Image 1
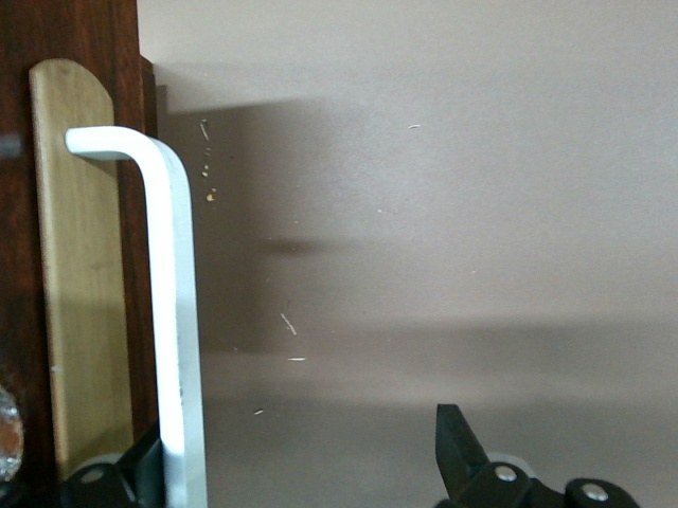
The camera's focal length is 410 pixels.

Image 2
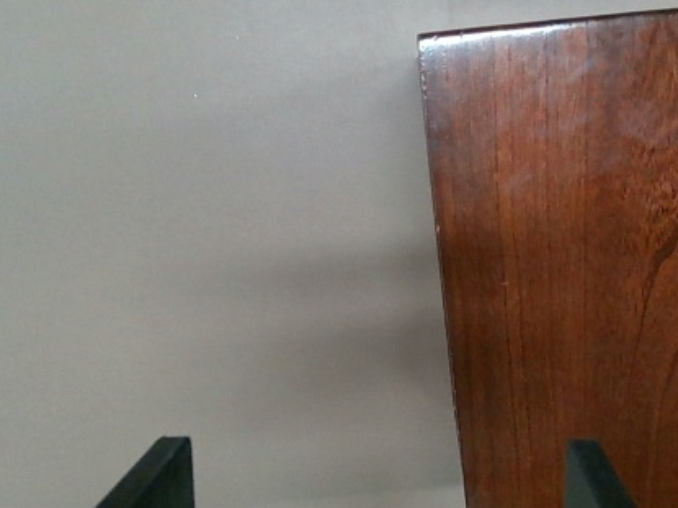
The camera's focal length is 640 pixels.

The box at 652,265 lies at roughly 0.38 m from the camera.
